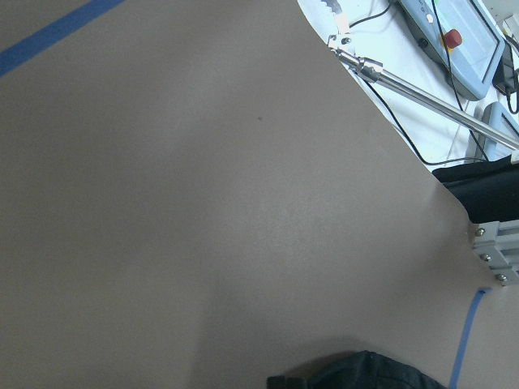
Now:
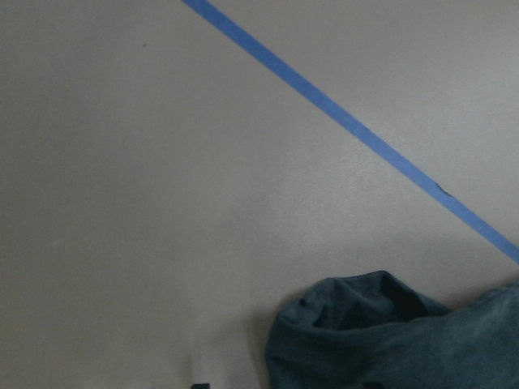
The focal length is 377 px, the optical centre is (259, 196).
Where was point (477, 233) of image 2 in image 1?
out of view
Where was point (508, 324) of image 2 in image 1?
out of view
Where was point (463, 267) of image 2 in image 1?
out of view
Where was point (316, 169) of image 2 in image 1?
out of view
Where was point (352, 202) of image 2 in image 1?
out of view
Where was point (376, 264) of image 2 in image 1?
out of view
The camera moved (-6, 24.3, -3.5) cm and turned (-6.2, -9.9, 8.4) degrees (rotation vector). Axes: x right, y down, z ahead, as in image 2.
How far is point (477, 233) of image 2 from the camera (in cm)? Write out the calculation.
Same point in image 1: out of view, so can't triangulate
Estimated depth ≈ 24.0 cm
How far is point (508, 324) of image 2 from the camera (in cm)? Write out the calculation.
Same point in image 1: out of view, so can't triangulate
Estimated depth ≈ 21.8 cm
